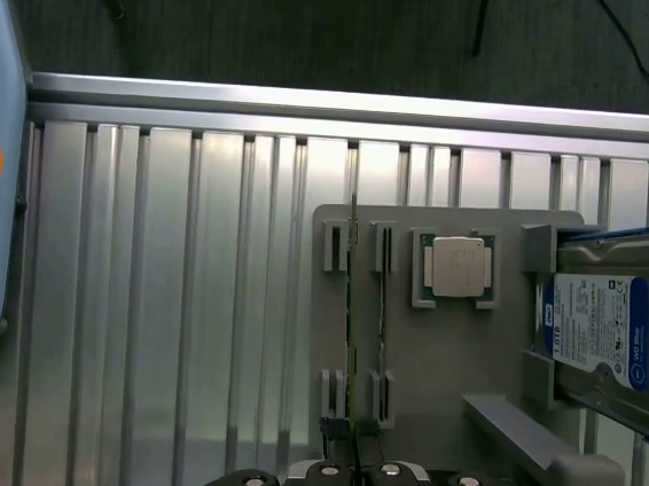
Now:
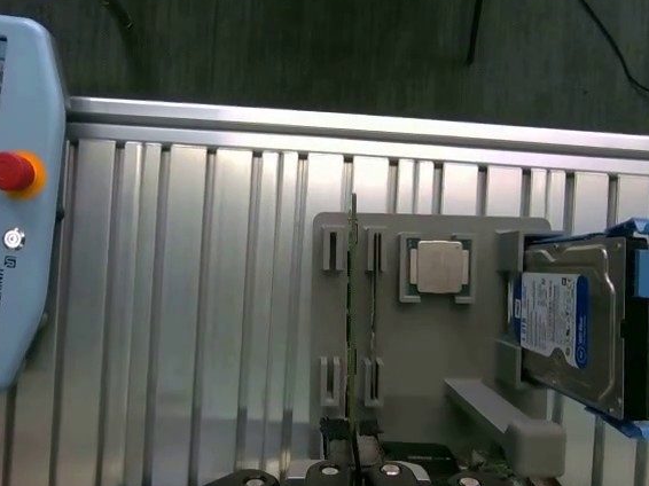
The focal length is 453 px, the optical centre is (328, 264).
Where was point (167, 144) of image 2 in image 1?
[147, 127]
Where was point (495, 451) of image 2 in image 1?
[524, 479]
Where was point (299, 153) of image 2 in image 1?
[297, 137]
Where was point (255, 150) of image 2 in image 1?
[246, 134]
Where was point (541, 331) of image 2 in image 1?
[581, 343]
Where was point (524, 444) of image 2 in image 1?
[573, 484]
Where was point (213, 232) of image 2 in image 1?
[199, 227]
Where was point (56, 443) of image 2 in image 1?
[19, 468]
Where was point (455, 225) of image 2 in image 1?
[475, 219]
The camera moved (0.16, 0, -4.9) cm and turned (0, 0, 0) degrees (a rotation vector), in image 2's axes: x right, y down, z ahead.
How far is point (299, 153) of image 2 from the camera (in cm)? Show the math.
Same point in image 1: (297, 137)
Lens distortion: small
With the camera's turn undone = (297, 137) rotated by (0, 0, 0) degrees = (297, 137)
Parallax in y = 137 - 153 = -16 px
Pixels from centre = 137 - 264 = -127 px
Depth = (focal length · move down - pixels from centre · move ahead) / parallax = (453 · 0 - (-127) · (-4.9)) / (-16) = (0 - 622.3) / (-16) = -622.3 / (-16) = 38.9 cm
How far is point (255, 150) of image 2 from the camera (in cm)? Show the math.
Same point in image 1: (246, 134)
Lens distortion: small
With the camera's turn undone = (246, 134) rotated by (0, 0, 0) degrees = (246, 134)
Parallax in y = 134 - 150 = -16 px
Pixels from centre = 134 - 264 = -130 px
Depth = (focal length · move down - pixels from centre · move ahead) / parallax = (453 · 0 - (-130) · (-4.9)) / (-16) = (0 - 637) / (-16) = -637 / (-16) = 39.8 cm
